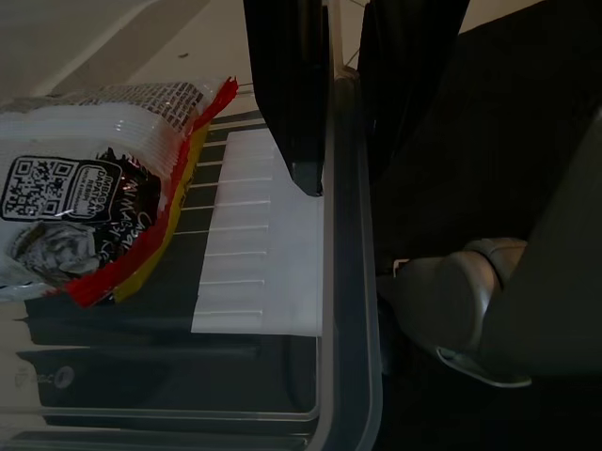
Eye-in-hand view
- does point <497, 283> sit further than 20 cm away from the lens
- Yes
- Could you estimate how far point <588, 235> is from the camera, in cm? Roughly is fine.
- Its depth is about 15 cm.
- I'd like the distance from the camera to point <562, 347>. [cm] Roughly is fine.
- I'd say 19 cm.
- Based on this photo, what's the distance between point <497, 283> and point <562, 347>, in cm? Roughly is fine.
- I'd say 6 cm.
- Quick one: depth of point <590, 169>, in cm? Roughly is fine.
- Its depth is about 13 cm.
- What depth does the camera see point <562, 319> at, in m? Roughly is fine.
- Close to 0.18 m.
